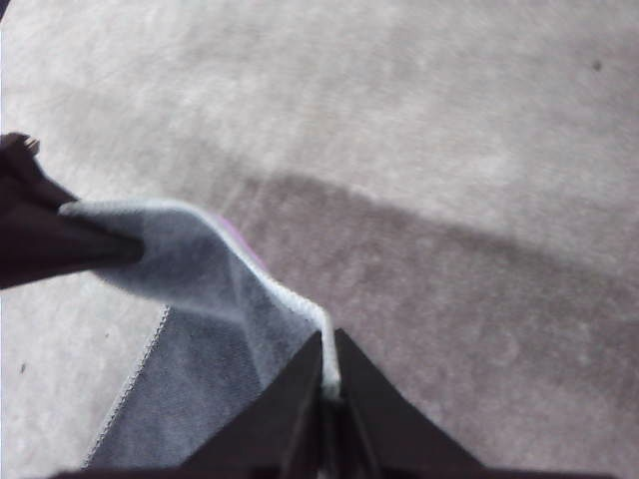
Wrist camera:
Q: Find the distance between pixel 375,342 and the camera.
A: 217 millimetres
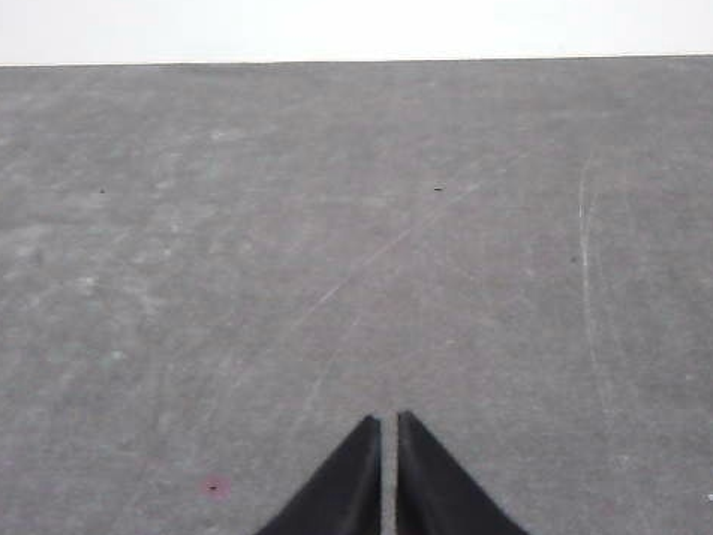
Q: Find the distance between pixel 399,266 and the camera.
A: 375 millimetres
